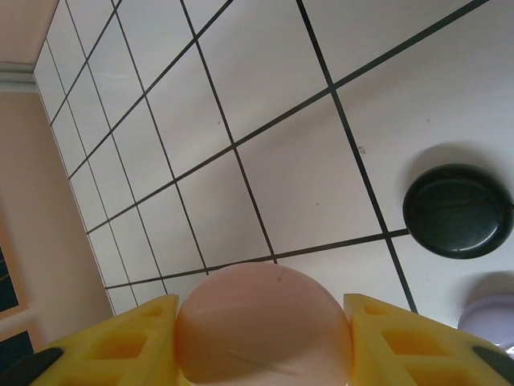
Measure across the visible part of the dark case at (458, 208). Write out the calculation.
True size ≈ 4.8 cm
Opposite edges: (458, 164), (458, 259)
Apparent size = 259 - 164 = 95 px
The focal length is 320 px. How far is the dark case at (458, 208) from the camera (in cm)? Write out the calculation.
Depth = focal length × true size / apparent size = 320 × 4.8 / 95 = 16.2 cm
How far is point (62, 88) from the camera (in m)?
0.48
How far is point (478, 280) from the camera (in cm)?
17.1
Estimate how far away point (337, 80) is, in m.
0.20
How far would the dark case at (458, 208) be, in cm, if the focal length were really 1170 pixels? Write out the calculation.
Depth = focal length × true size / apparent size = 1170 × 4.8 / 95 = 59.1 cm
